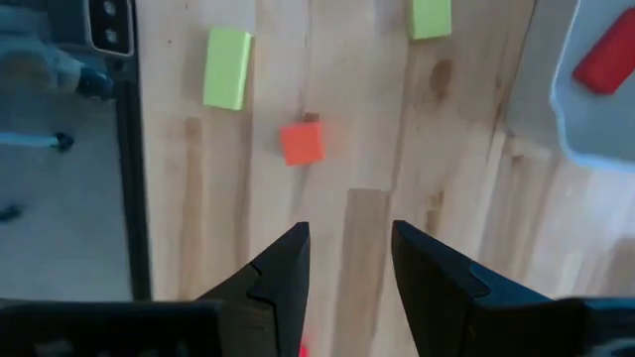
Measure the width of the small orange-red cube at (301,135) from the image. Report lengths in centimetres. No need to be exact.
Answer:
3 cm
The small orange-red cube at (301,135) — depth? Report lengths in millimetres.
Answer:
250 mm
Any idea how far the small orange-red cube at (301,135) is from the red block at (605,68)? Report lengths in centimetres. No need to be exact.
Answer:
24 cm
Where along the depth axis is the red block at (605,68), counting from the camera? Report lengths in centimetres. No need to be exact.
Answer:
25 cm
